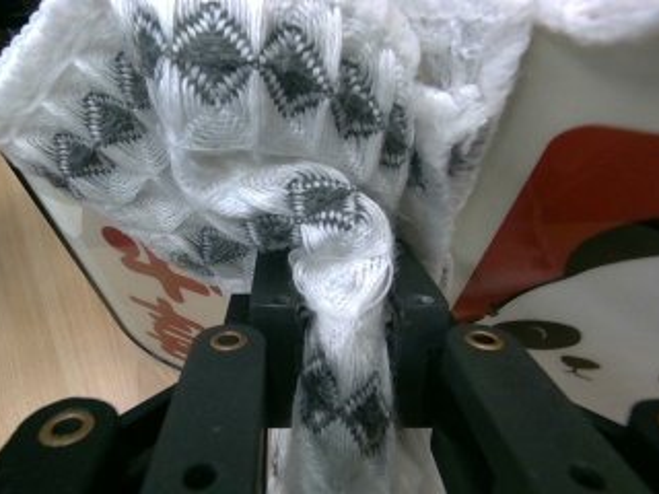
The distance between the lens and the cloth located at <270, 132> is 2.9 inches.
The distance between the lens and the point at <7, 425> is 9.8 inches.
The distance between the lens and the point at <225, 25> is 2.6 inches.
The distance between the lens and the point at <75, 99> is 2.9 inches.
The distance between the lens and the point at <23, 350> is 10.6 inches.
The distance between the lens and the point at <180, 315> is 7.4 inches.
